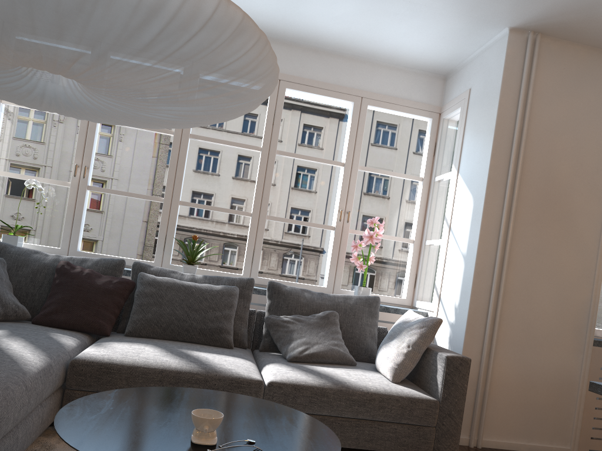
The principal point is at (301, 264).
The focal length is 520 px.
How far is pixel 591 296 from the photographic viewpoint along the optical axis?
358cm

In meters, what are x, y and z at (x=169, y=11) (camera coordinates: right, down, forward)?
(-0.32, -0.61, 1.25)

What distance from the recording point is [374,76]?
169 inches

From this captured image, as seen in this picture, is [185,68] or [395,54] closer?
[185,68]

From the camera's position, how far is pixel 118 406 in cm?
164

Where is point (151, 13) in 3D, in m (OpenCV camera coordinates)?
(-0.36, -0.60, 1.24)

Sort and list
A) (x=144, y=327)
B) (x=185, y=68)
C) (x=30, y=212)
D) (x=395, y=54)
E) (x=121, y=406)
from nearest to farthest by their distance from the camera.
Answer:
(x=185, y=68)
(x=121, y=406)
(x=144, y=327)
(x=395, y=54)
(x=30, y=212)

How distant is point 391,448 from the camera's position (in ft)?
9.04

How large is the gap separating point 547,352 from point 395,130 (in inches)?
2086

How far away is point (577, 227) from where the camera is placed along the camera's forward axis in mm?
3566

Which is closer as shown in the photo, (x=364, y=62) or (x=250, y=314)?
(x=250, y=314)

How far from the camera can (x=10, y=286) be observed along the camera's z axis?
3.13m

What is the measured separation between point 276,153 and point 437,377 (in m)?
2.21

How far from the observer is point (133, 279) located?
3.42 m

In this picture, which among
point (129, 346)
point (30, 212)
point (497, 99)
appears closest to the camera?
point (129, 346)

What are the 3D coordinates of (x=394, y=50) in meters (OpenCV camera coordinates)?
(0.73, -1.67, 4.05)

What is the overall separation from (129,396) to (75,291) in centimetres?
161

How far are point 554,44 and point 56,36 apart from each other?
3346 mm

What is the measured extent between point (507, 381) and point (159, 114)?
2.84 meters

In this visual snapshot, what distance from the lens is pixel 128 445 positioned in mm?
1332

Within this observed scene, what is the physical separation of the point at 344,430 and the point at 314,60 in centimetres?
294

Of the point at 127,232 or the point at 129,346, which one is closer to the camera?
the point at 129,346

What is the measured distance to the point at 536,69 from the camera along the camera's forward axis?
3.50 meters
